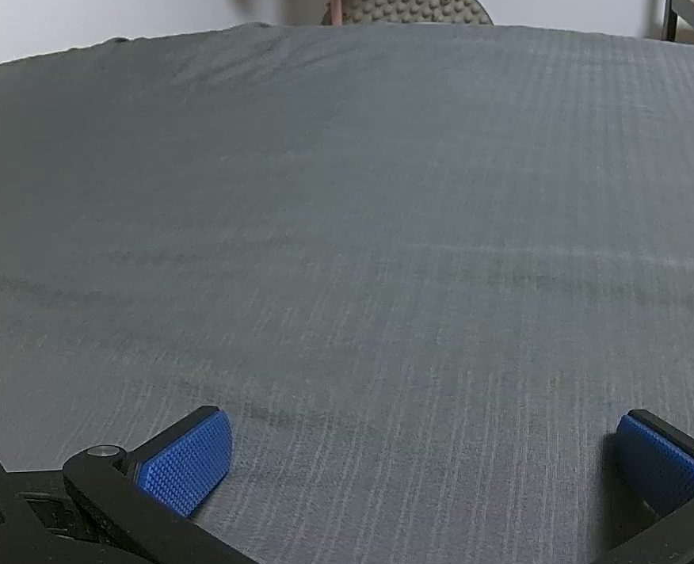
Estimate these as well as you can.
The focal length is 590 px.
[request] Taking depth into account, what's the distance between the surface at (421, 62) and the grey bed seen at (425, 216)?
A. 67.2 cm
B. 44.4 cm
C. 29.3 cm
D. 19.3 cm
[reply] D
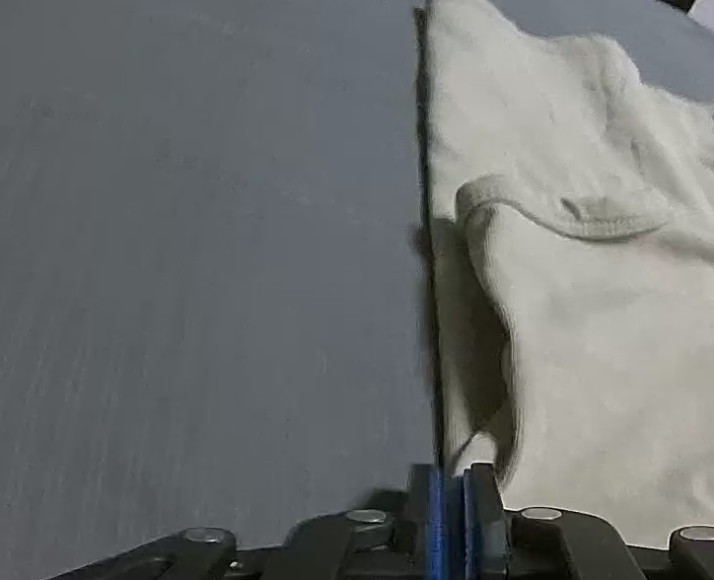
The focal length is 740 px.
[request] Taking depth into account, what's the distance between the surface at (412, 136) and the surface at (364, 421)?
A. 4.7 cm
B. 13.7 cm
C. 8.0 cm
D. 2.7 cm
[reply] B
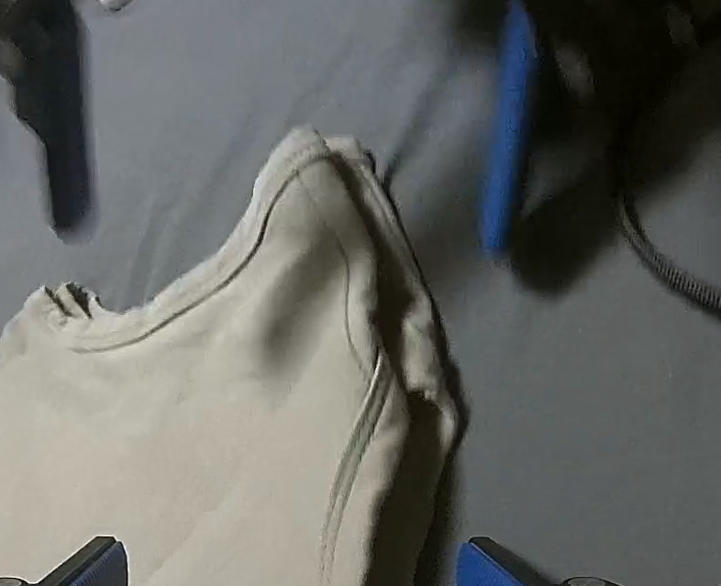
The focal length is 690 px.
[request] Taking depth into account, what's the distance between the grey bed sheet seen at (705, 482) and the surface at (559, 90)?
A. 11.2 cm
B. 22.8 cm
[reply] A
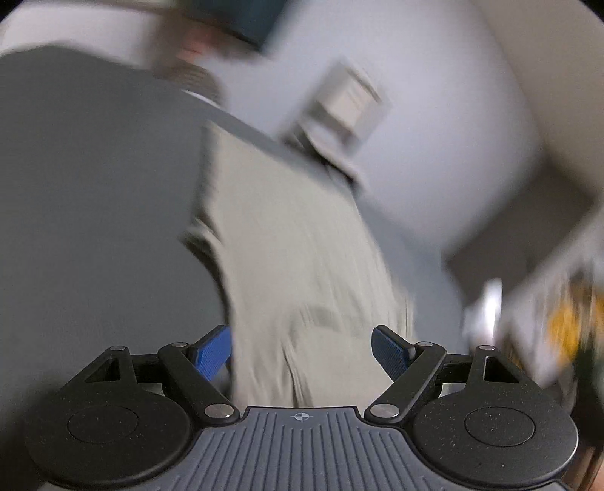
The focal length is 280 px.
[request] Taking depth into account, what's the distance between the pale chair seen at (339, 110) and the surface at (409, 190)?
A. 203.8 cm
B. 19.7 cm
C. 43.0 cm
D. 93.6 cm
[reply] D
